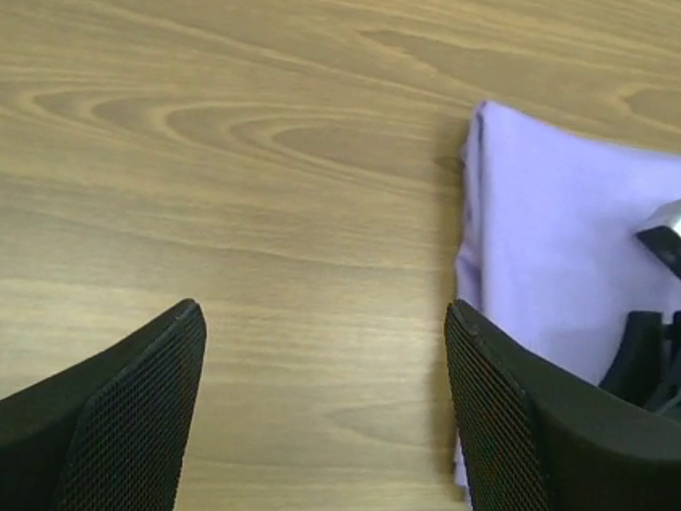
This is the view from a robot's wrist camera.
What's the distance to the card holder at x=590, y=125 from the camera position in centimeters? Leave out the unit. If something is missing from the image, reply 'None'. None
